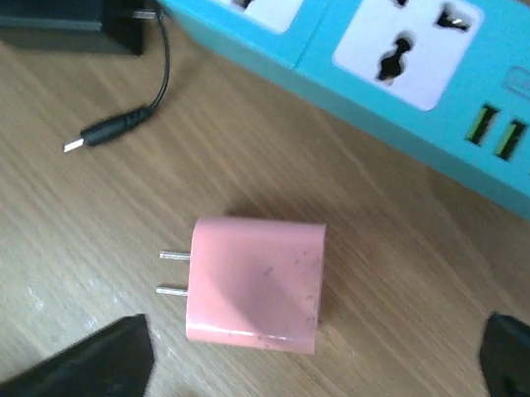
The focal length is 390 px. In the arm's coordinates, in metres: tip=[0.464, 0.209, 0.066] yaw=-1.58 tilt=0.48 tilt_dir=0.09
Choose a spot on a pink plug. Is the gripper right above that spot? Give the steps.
Pink plug: at (257, 269)
Going straight down, the gripper lands at: (321, 313)
Gap right in the picture ≈ -0.020 m
Gap up in the picture ≈ 0.013 m
Picture right, in the arm's axes = (cos(yaw), sin(yaw)) = (cos(-1.58), sin(-1.58)) = (-0.009, -1.000)
Picture up, in the arm's axes = (-sin(yaw), cos(yaw)) = (1.000, -0.009)
Move = gap right · picture right + gap up · picture up = -0.020 · (-0.009, -1.000) + 0.013 · (1.000, -0.009) = (0.013, 0.020) m
New position = tip + move = (0.464, 0.209) + (0.013, 0.020) = (0.477, 0.229) m
Distance to move = √(0.013² + 0.020²) = 0.024 m
Lined up (within 0.02 m)? 0.024 ≥ 0.02, so no
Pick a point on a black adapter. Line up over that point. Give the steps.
Black adapter: at (77, 11)
Going straight down, the gripper lands at: (321, 313)
Gap right in the picture ≈ -0.079 m
Gap up in the picture ≈ 0.096 m
Picture right, in the arm's axes = (cos(yaw), sin(yaw)) = (cos(-1.58), sin(-1.58)) = (-0.009, -1.000)
Picture up, in the arm's axes = (-sin(yaw), cos(yaw)) = (1.000, -0.009)
Move = gap right · picture right + gap up · picture up = -0.079 · (-0.009, -1.000) + 0.096 · (1.000, -0.009) = (0.097, 0.078) m
New position = tip + move = (0.464, 0.209) + (0.097, 0.078) = (0.561, 0.287) m
Distance to move = √(0.097² + 0.078²) = 0.124 m
Already lined up (within 0.02 m)? 0.124 ≥ 0.02, so no
